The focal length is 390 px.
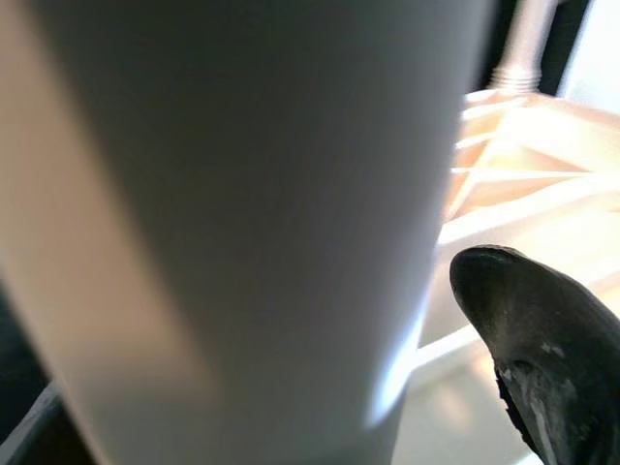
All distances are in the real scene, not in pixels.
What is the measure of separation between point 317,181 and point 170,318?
0.03 meters

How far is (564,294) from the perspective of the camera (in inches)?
2.65

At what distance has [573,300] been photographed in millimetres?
66

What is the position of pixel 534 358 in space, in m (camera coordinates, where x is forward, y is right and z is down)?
(0.069, 0.040, 0.023)

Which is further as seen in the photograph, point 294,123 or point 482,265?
point 482,265

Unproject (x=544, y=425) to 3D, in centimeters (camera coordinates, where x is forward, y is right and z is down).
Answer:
(6.5, 3.9, 3.3)

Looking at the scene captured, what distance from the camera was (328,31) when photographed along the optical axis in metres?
0.06

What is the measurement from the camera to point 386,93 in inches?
2.70

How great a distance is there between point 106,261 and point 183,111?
25 millimetres

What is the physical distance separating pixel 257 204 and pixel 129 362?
2.8cm

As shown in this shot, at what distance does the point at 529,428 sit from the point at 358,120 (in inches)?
2.39

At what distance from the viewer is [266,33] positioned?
5.1cm

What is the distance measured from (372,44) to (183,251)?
0.04 m

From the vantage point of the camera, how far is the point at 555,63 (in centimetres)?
54.1

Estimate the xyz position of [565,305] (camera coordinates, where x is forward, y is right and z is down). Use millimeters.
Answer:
(66, 43, 13)

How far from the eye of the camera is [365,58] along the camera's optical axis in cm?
6.2

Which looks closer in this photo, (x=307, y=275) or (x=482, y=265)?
(x=307, y=275)

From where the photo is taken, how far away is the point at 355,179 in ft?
0.21

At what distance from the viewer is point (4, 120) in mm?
57

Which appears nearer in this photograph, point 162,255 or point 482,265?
point 162,255
